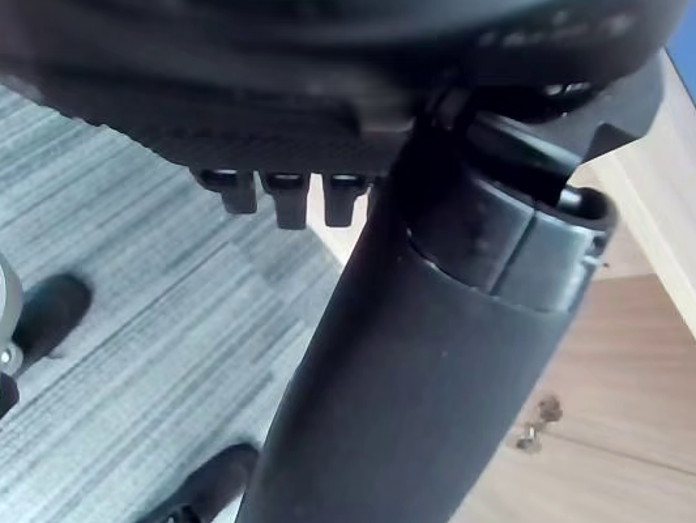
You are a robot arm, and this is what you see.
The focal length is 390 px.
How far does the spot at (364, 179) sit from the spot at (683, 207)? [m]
Straight line: 0.315 m.
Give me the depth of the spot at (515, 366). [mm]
About 59 mm.
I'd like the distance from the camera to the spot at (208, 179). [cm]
11.9 cm, roughly.
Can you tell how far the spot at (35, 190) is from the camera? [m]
0.515 m.
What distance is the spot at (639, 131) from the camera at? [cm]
Roughly 6.8 cm from the viewpoint.
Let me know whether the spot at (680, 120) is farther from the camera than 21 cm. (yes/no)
Yes
